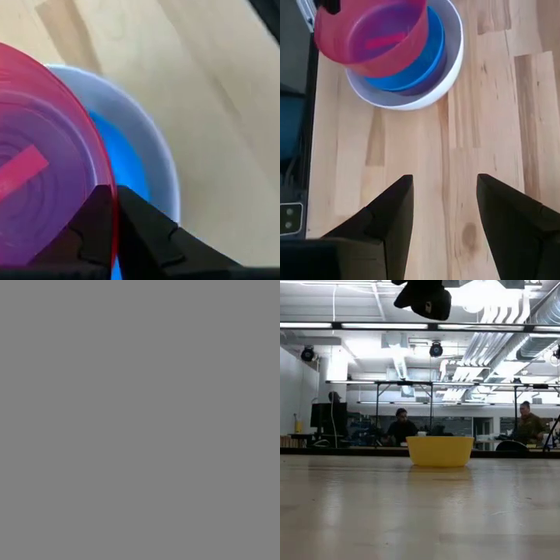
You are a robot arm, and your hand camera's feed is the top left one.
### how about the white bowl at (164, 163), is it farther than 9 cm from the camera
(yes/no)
yes

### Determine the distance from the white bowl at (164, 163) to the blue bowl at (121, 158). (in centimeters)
2.4 cm

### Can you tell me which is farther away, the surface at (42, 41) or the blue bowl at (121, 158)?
the surface at (42, 41)

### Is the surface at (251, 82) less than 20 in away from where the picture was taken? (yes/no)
yes

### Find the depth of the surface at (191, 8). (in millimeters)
249 mm

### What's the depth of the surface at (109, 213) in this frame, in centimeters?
8.2 cm

